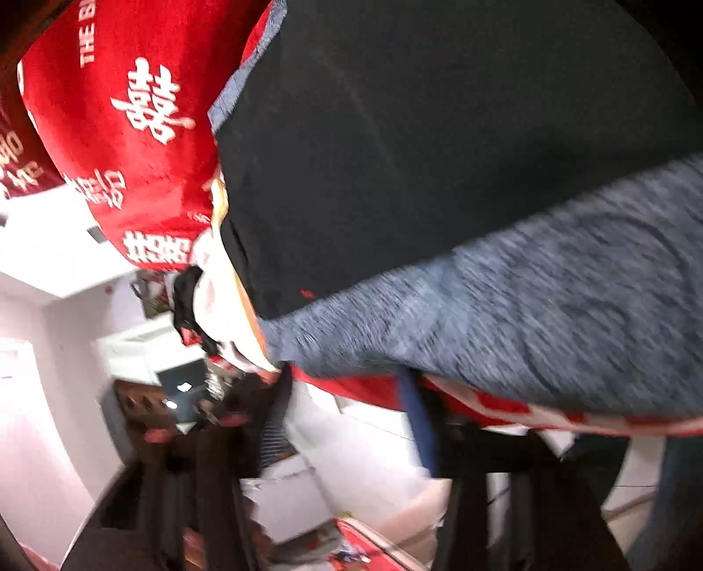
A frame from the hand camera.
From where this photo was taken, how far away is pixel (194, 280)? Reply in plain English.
Looks like 115.8 cm.
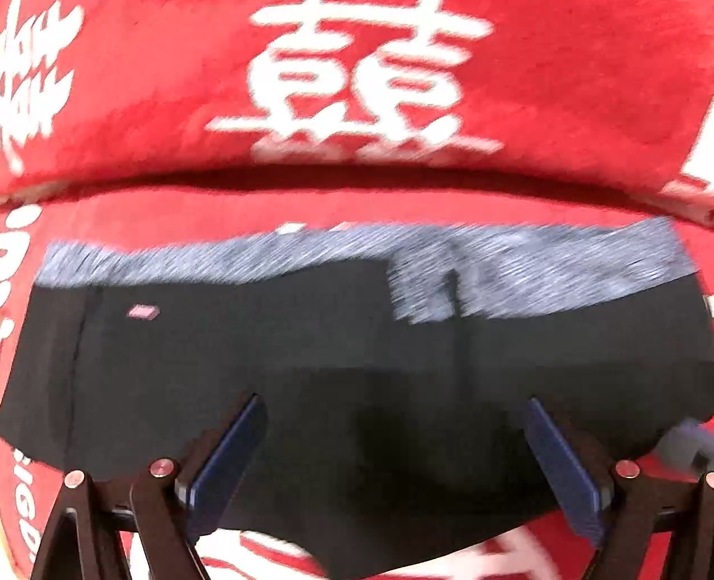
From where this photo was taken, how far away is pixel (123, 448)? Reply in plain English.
Looks like 19.6 cm.
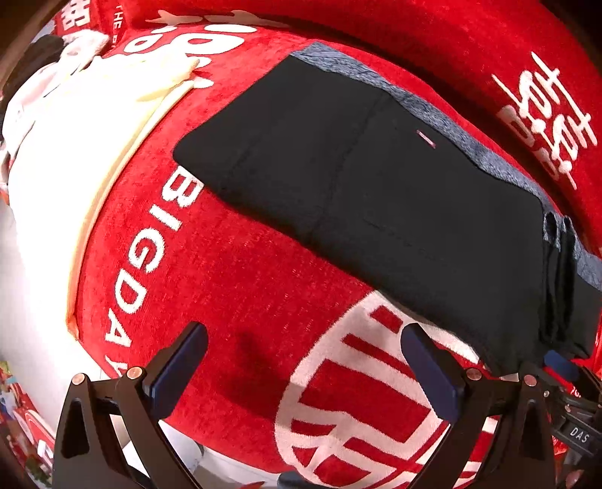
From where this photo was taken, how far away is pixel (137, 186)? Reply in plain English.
Looks like 16.3 cm.
